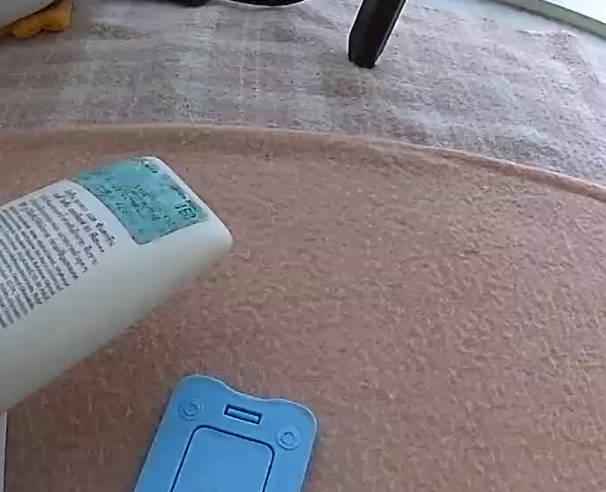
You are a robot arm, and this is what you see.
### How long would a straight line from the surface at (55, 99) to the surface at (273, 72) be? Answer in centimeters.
Estimated: 9.1 cm.

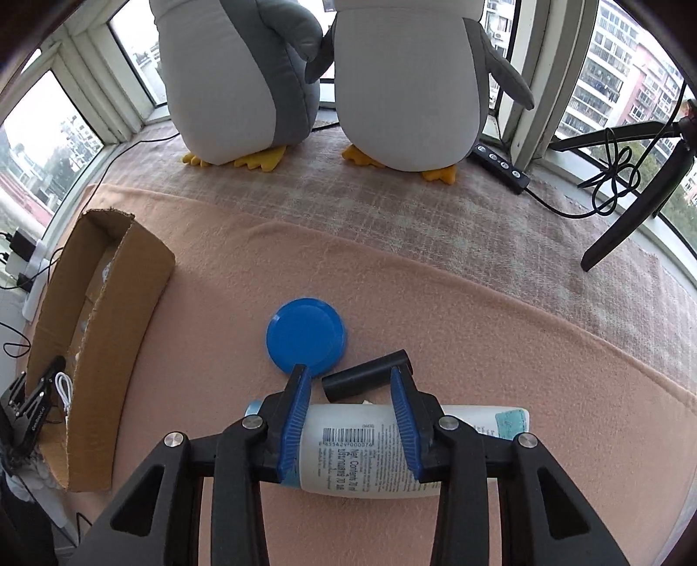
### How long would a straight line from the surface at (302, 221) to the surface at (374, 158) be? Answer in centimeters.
Estimated: 8.4 cm.

